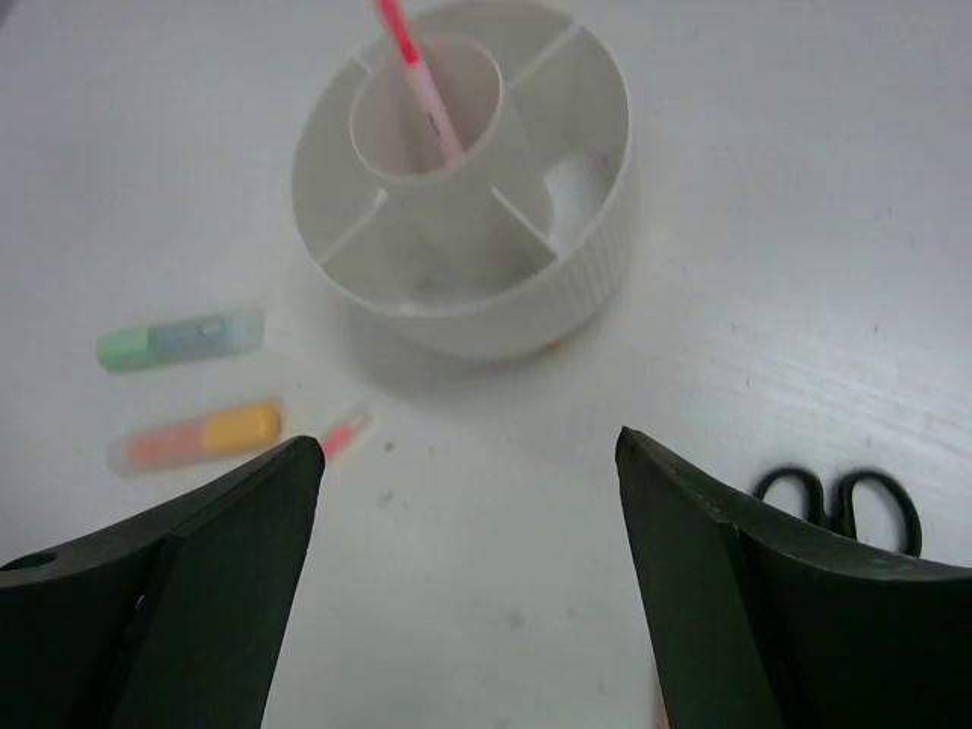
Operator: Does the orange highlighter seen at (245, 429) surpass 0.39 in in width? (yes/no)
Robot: Yes.
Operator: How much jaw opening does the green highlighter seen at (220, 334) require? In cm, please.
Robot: Looks like 2.4 cm.
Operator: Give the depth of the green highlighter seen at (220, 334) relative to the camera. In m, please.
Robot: Looks like 0.359 m.
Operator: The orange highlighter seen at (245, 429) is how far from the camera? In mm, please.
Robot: Roughly 330 mm.
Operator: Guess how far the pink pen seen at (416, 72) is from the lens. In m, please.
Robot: Approximately 0.227 m.
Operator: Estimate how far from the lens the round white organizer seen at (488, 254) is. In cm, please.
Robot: Roughly 25.5 cm from the viewpoint.
